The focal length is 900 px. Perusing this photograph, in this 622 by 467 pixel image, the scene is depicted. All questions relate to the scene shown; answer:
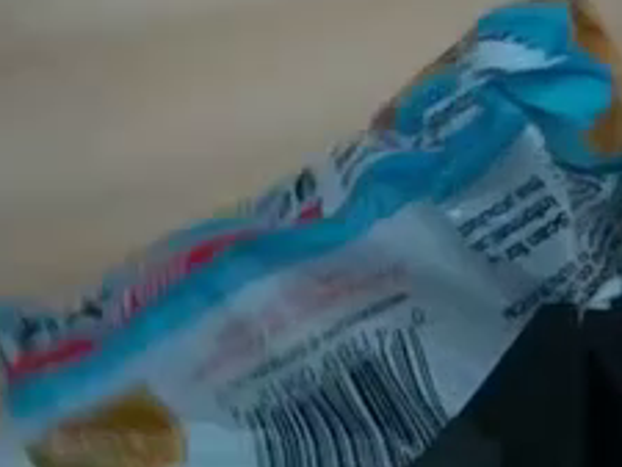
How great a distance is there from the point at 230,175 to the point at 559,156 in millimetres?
248

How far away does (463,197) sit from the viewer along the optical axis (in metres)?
0.116

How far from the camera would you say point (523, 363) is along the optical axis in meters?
0.084

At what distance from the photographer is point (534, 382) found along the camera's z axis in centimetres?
7.9

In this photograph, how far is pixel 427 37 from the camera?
15.09 inches

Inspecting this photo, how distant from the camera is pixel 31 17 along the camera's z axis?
354 millimetres

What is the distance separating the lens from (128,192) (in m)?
0.345

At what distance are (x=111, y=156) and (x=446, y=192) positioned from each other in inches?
9.72

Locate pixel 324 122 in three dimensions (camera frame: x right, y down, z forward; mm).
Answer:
(7, -45, 365)

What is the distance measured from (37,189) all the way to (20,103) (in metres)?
0.032

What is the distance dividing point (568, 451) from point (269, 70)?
1.027 ft

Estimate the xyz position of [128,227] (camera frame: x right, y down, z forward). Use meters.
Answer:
(-0.062, -0.002, 0.342)

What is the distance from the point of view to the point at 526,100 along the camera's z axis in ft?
0.379

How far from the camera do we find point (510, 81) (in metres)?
0.116

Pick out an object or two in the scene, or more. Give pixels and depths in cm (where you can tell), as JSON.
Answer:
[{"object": "blue-white noodle packet", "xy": [391, 286], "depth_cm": 11.9}, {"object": "barcode", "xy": [349, 418]}]
